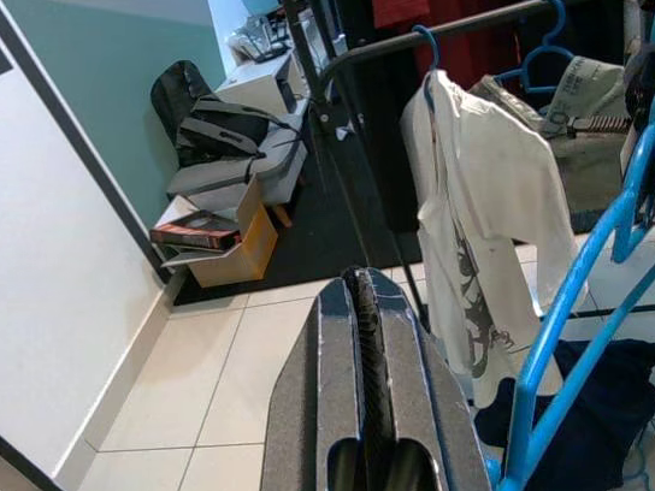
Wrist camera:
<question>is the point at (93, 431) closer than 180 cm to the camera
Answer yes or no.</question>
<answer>Yes</answer>
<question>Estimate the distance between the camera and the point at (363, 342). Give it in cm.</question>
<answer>8.5</answer>
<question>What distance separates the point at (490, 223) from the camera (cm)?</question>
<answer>49.8</answer>
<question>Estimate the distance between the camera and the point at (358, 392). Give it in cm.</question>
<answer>7.2</answer>
